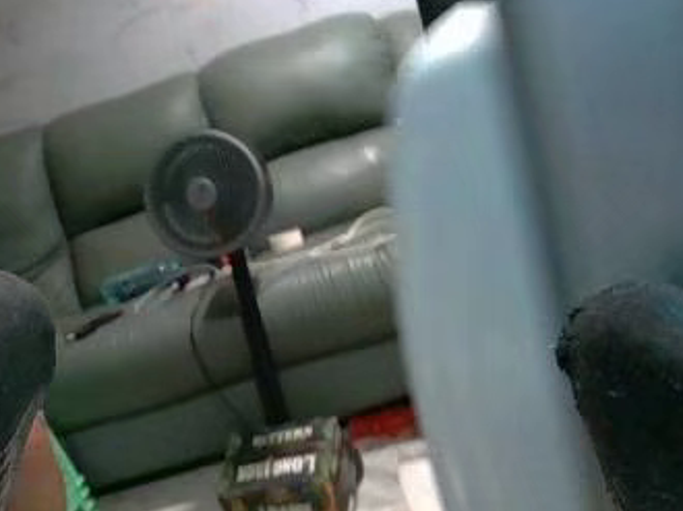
How far into the scene is pixel (646, 431), counting from the camera? No need to be exact.
9 centimeters
Along the viewing direction, how far away is pixel (44, 329)? No need to be exact.
10 centimeters
What distance is pixel (638, 329) from the camera at? No need to be exact.
9 centimeters
